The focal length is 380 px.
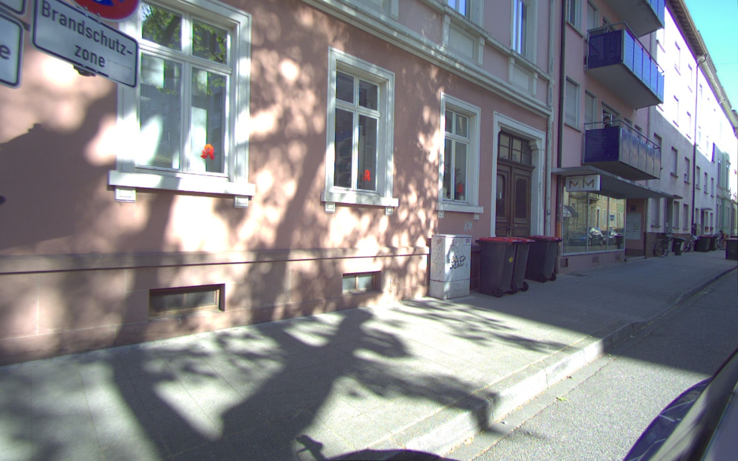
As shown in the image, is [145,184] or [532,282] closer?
[145,184]

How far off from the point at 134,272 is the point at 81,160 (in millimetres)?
1111

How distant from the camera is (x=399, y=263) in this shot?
630cm

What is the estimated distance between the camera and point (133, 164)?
3.86 m

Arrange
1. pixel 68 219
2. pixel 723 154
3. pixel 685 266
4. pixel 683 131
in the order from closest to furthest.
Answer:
pixel 68 219
pixel 685 266
pixel 683 131
pixel 723 154

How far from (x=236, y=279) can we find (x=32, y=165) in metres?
2.13

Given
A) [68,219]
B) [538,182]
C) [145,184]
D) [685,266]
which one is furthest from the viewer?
[685,266]

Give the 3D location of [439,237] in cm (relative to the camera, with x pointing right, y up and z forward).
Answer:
(132, -20, 670)

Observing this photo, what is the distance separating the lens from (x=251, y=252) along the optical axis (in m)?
4.55

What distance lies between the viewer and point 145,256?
12.5ft

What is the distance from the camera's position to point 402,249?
628 centimetres

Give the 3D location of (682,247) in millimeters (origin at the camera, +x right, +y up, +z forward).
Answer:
(16700, -1107, 20009)

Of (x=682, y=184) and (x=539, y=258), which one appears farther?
(x=682, y=184)

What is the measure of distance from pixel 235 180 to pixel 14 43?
2.83 meters

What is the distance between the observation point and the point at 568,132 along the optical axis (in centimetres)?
1076

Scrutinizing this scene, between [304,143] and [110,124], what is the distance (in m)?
2.20

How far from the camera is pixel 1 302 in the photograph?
10.3 ft

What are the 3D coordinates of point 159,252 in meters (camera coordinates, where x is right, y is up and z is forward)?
(-2.10, -0.26, 3.93)

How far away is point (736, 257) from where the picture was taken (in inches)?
735

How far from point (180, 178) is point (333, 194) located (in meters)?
2.02

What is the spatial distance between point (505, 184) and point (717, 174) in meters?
32.3

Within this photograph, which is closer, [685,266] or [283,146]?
[283,146]

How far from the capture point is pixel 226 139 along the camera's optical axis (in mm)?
4614
